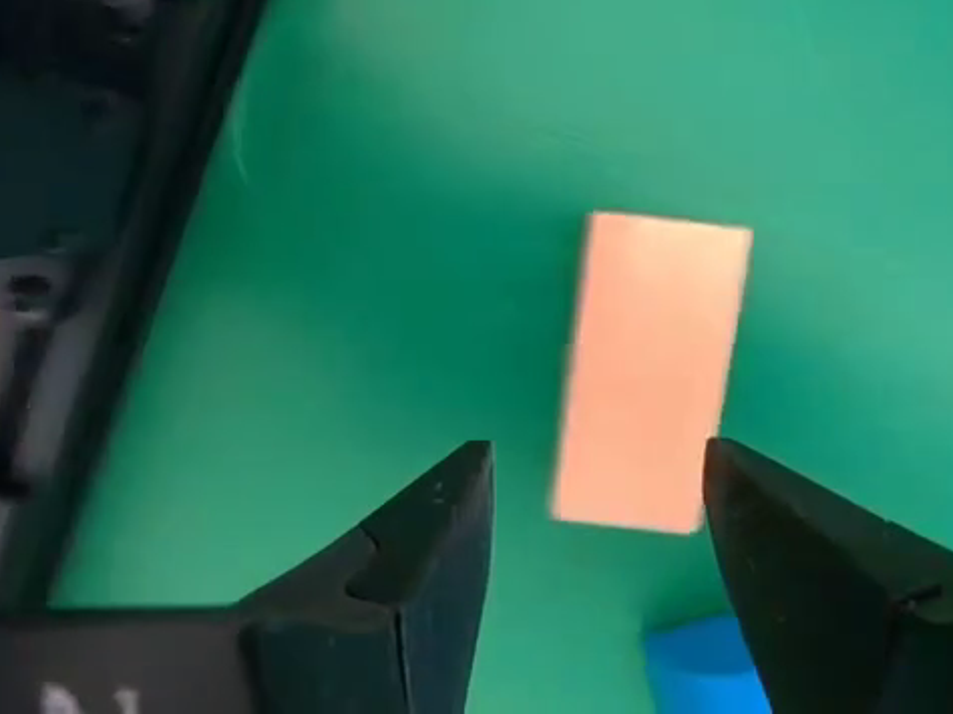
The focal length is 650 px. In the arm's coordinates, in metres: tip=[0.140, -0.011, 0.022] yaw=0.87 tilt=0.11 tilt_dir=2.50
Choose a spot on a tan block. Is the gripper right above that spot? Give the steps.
Tan block: at (650, 373)
Spot straight below the gripper: (588, 441)
Gap right in the picture ≈ 0.011 m
Gap up in the picture ≈ 0.013 m
Picture right, in the arm's axes = (cos(yaw), sin(yaw)) = (cos(0.87), sin(0.87)) = (0.645, 0.764)
Picture up, in the arm's axes = (-sin(yaw), cos(yaw)) = (-0.764, 0.645)
Move = gap right × picture right + gap up × picture up = 0.011 × (0.645, 0.764) + 0.013 × (-0.764, 0.645) = (-0.003, 0.017) m
Goal = tip + move = (0.140, -0.011) + (-0.003, 0.017) = (0.137, 0.006) m
Distance to move = √((-0.003)² + 0.017²) = 0.017 m
Lined up (within 0.02 m)? 0.017 < 0.02, so yes
